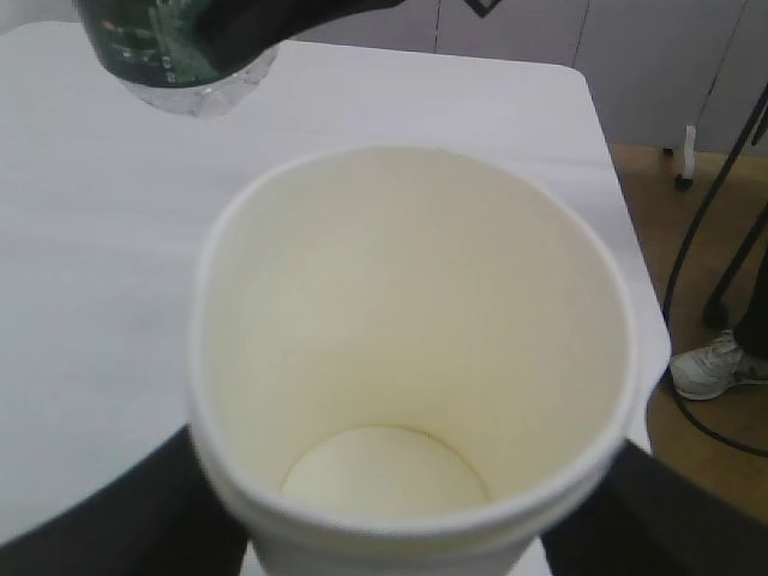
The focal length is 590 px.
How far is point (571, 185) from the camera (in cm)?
43.7
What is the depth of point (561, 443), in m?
0.10
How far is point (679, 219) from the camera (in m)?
1.81
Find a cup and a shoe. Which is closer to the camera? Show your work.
Cup: at (414, 345), depth: about 13.5 cm
Shoe: at (718, 366), depth: about 127.4 cm
Comparison: 13.5 < 127.4
Closer to the camera: cup
